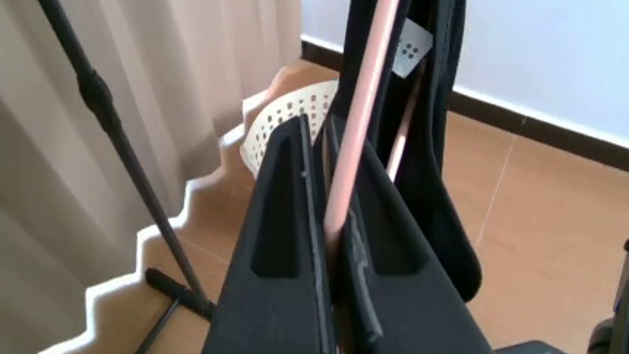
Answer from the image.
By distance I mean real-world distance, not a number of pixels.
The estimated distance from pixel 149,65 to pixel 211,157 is 445 millimeters.
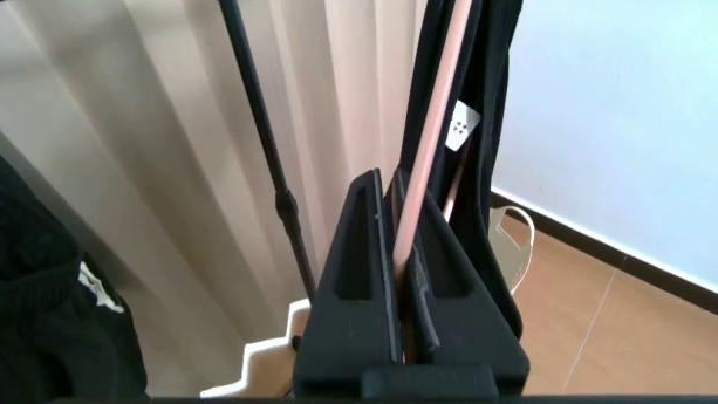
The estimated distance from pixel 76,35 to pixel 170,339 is 666 millimeters.
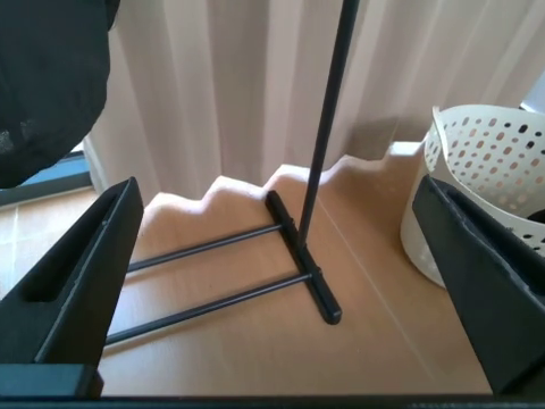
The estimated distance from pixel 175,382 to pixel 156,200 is 500 millimeters.
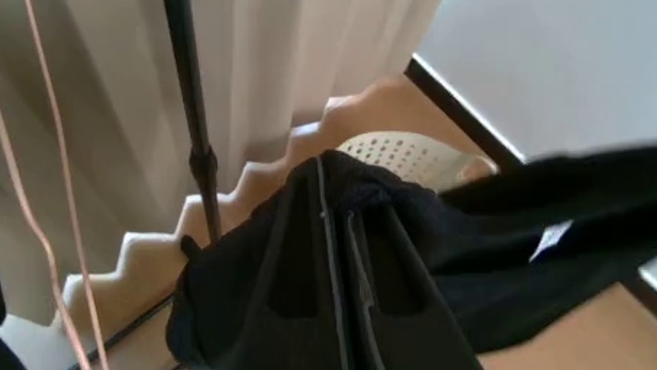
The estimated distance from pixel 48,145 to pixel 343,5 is 656 millimeters.
